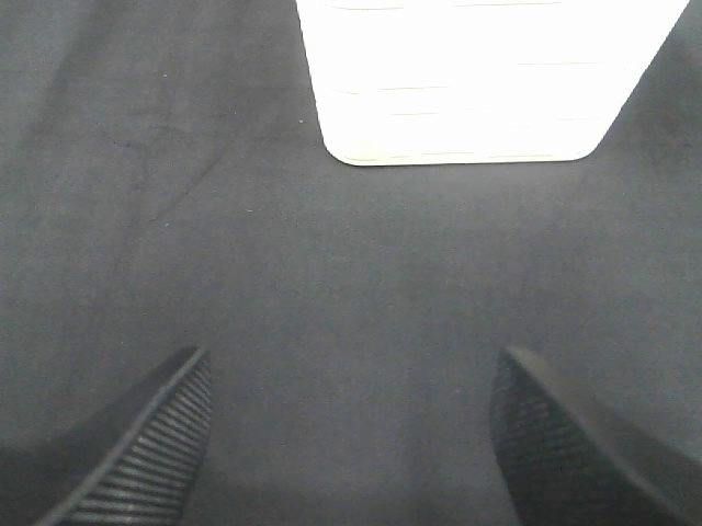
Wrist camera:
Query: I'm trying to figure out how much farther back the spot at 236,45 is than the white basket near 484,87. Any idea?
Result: 0.158 m
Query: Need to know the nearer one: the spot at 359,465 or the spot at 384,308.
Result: The spot at 359,465
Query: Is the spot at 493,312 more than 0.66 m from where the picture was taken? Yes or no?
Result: No
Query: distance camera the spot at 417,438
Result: 0.315 m
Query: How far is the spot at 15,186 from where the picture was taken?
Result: 0.421 m
